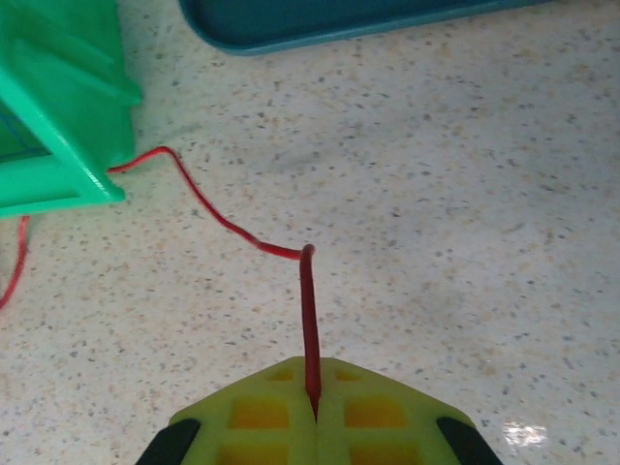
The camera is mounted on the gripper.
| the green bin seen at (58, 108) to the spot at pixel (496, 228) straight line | 7.2 inches |
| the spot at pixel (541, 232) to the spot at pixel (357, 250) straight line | 3.0 inches |
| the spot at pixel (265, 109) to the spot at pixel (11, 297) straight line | 7.4 inches |
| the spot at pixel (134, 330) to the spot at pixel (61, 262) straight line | 2.3 inches |
